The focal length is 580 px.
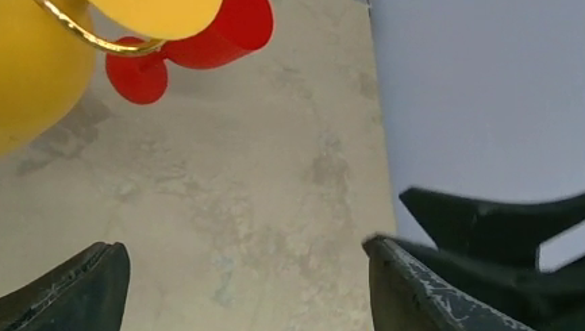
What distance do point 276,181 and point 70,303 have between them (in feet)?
2.055

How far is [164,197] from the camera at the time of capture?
60.3 centimetres

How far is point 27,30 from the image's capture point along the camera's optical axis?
0.784 feet

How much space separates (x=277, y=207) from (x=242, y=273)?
0.103 m

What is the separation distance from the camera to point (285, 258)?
0.715 m

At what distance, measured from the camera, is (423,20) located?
955 millimetres

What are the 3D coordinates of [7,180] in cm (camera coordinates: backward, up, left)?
(-49.0, -1.3, 24.5)

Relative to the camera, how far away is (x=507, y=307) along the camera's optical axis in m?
0.280

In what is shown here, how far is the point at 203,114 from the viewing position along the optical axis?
665 millimetres

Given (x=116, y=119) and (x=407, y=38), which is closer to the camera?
(x=116, y=119)

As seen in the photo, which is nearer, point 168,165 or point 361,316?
point 168,165

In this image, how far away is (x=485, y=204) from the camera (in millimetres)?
380

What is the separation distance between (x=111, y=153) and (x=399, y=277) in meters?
0.495

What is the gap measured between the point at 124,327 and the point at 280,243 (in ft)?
0.756

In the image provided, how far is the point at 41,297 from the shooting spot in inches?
3.91

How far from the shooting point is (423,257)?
0.295 m

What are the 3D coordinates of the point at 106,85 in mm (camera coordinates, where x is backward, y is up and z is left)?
(-580, 81, 189)

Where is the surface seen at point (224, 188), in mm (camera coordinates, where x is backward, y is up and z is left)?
(-669, -26, 79)

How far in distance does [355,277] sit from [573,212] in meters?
0.473

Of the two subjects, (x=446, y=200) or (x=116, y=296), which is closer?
(x=116, y=296)

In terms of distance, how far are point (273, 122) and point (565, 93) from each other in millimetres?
397

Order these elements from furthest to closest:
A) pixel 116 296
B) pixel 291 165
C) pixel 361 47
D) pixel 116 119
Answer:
1. pixel 361 47
2. pixel 291 165
3. pixel 116 119
4. pixel 116 296

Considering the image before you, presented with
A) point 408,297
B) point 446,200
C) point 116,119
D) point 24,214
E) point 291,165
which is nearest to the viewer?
point 408,297
